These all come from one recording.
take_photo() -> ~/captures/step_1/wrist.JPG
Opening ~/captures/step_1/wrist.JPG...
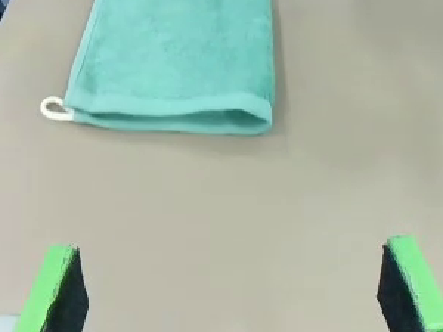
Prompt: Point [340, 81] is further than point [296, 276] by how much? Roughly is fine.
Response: 9 cm

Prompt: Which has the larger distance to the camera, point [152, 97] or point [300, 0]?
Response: Point [300, 0]

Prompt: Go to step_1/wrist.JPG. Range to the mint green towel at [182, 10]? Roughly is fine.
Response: 49 cm

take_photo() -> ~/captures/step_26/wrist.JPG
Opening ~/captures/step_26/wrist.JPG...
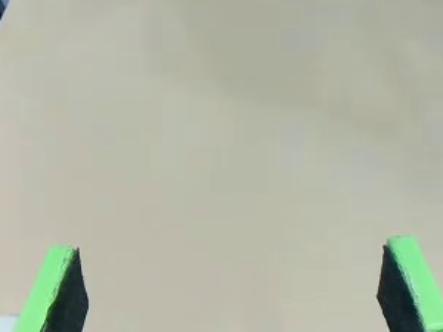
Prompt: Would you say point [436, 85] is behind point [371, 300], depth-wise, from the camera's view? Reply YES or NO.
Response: YES

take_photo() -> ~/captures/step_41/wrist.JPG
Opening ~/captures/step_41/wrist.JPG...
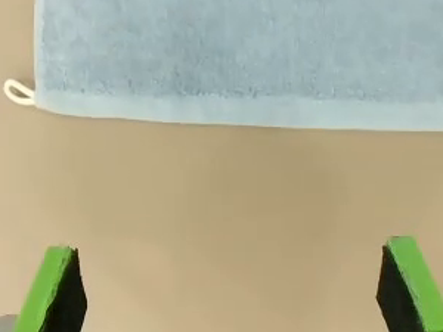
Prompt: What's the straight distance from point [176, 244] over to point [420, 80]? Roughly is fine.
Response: 22 cm

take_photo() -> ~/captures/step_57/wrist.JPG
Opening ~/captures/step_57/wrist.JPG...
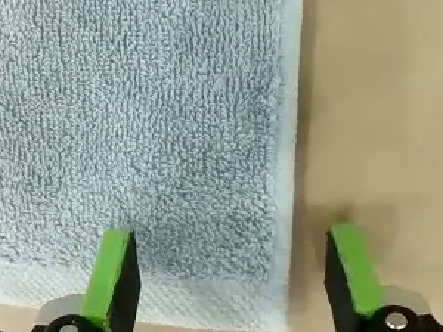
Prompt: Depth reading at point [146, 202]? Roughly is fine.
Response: 16 cm

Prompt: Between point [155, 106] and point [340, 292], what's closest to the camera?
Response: Point [340, 292]

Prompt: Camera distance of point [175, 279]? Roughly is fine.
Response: 17 cm

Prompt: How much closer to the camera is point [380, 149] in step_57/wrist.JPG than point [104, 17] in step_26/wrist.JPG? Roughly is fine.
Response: 35 cm

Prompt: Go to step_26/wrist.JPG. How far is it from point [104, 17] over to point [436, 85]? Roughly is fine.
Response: 32 cm

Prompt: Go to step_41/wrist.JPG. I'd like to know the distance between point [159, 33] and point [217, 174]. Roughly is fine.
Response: 11 cm

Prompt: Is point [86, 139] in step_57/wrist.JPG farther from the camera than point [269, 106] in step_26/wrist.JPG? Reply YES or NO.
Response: NO

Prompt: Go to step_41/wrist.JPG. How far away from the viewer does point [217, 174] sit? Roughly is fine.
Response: 39 cm

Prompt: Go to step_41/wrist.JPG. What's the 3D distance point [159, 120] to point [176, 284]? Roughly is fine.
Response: 13 cm

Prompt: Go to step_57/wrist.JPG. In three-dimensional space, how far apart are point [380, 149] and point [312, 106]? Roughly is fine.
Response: 2 cm

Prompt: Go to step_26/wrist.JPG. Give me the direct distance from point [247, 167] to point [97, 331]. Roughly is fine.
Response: 17 cm

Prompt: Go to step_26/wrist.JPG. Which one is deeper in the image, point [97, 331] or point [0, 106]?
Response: Point [0, 106]

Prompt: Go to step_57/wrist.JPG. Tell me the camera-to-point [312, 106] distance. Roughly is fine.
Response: 14 cm

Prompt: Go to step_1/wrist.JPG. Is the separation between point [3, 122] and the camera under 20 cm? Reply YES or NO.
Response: NO

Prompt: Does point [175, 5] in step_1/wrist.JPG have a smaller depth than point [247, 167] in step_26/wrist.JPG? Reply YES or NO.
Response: NO

